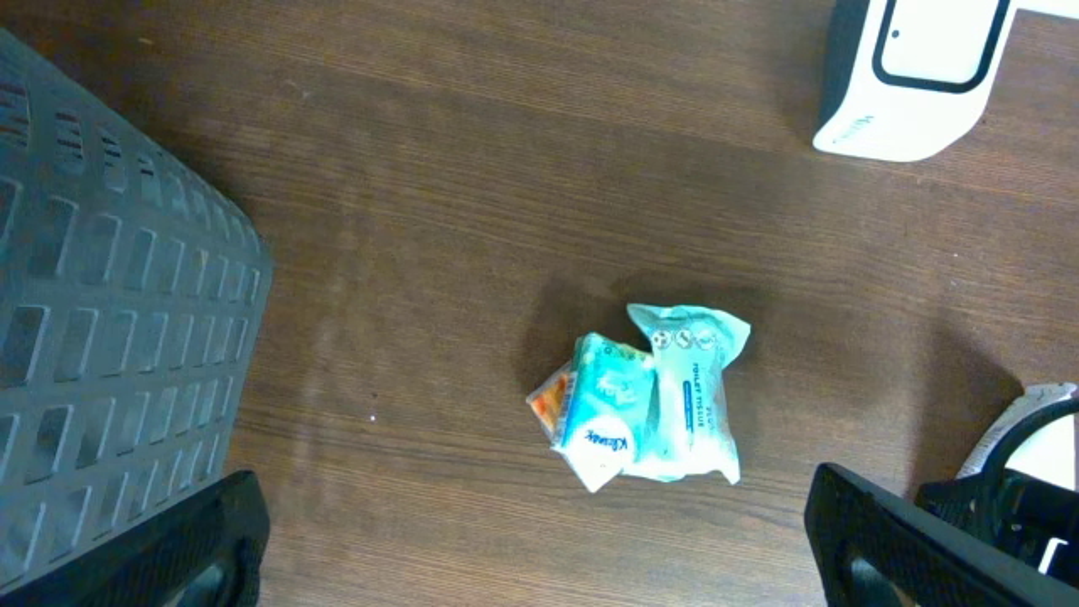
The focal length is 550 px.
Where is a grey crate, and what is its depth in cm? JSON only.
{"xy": [137, 267], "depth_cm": 23.0}
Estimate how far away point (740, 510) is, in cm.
38.4
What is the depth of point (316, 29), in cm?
40.6
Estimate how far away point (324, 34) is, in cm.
40.6
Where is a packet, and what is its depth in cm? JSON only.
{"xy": [698, 336], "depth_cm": 35.1}
